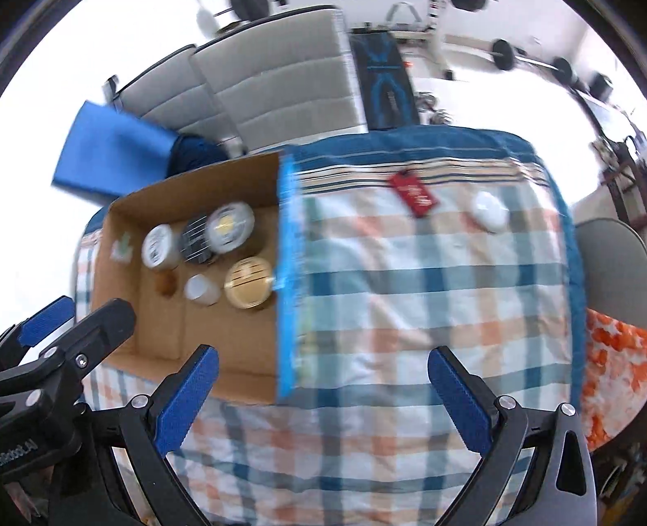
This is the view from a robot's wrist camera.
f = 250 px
distance camera to the white oval case at column 488, row 211: 28.8 centimeters
depth to the gold-lidded tin at column 249, row 282: 33.1 centimeters
lens-to-cloth-covered table at column 427, row 291 distance: 30.3 centimeters
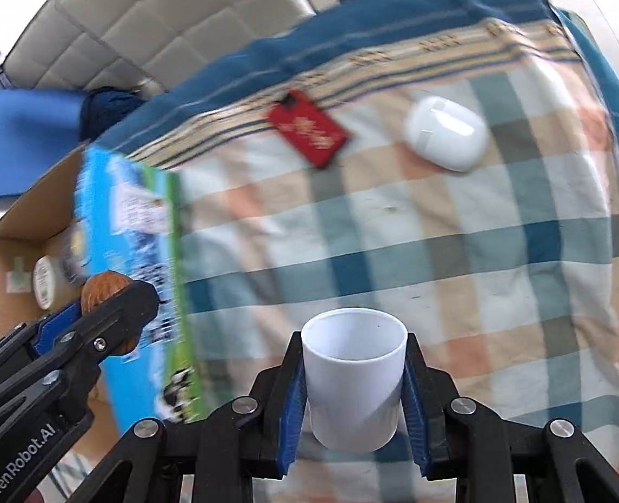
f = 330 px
distance camera to the white cup at column 354, row 376: 9.0 centimeters
depth to point column 132, row 141: 34.1 centimeters
lens-to-point column 311, row 42 distance: 26.1 centimeters
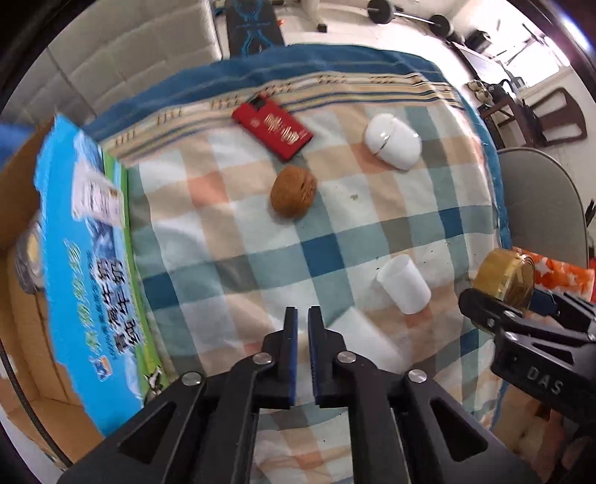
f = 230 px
distance camera to the red flat pack at column 271, row 128: 17.7 centimeters
depth to the brown walnut at column 294, row 193: 16.4 centimeters
lens-to-white cup at column 404, row 285 distance: 17.8 centimeters
